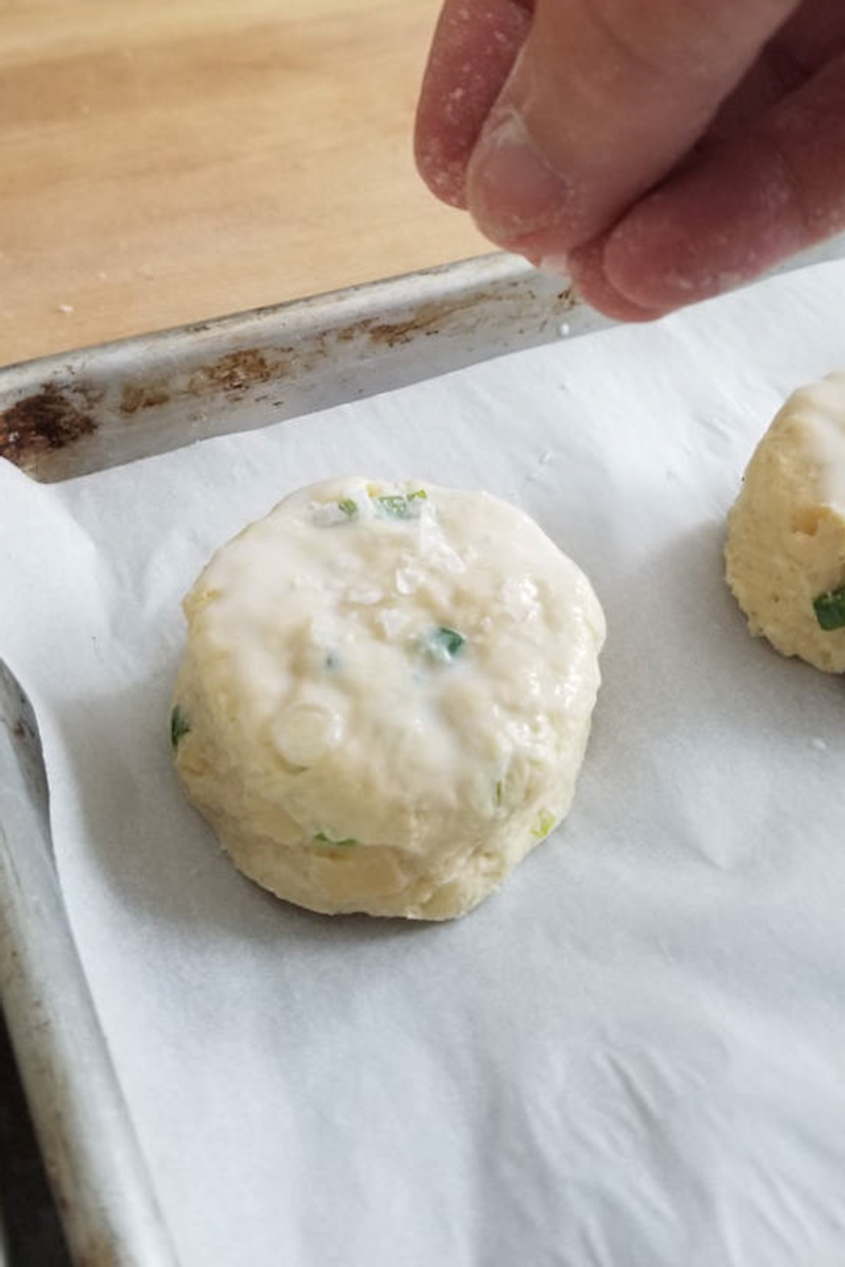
### At what distance from the camera does the raw scone dough near (388, 696) appear?
about 30.9 centimetres

### Does point (299, 901) fall at a range of less than 20 centimetres from the camera?
nope

### Estimate the real-world distance between point (113, 563) and the raw scone dough near (388, 696).
about 6.1 centimetres

### Estimate the true distance between point (299, 901) and point (818, 996).
about 7.9 centimetres

### Tell me if point (818, 996) is nearer to the camera than 10 centimetres.
nope

### Point (254, 769) is how far from the camera?
about 30.4 centimetres

### What is the distance between the camera and point (113, 563)?
about 34.3 centimetres

